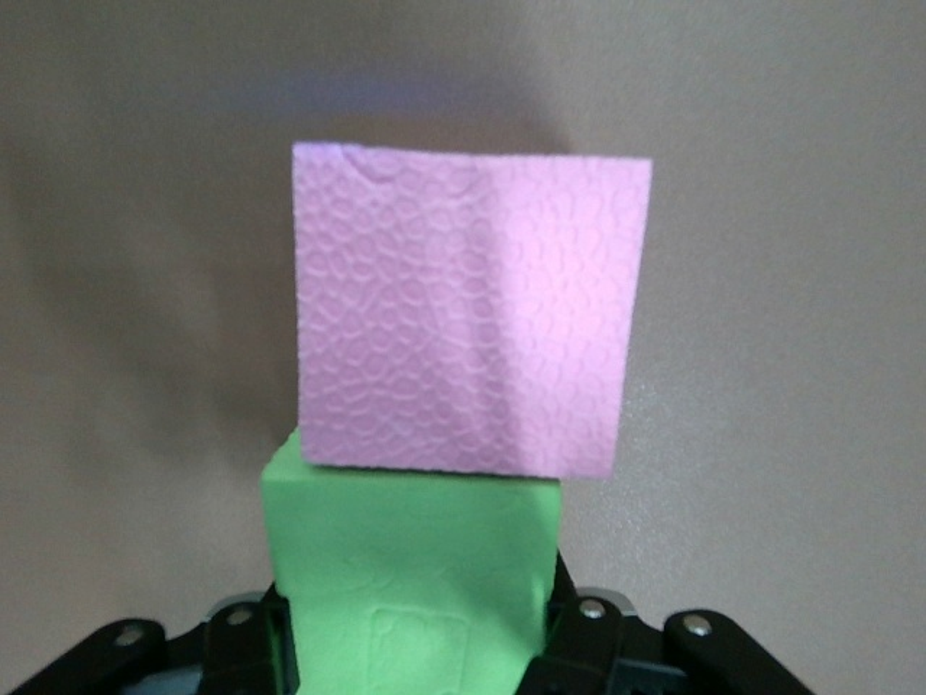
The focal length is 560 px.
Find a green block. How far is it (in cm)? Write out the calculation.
Pixel: (413, 575)
Edge pixels: (272, 561), (551, 586)
Size in the image = sqrt((551 - 272)^2 + (586 - 561)^2) = 280 px
True size ≈ 5.8 cm
Distance from the camera = focal length * true size / size in the image = 560 * 5.8 / 280 = 11.6 cm
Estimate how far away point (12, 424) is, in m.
0.175
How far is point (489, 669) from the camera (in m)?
0.122
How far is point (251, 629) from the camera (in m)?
0.108
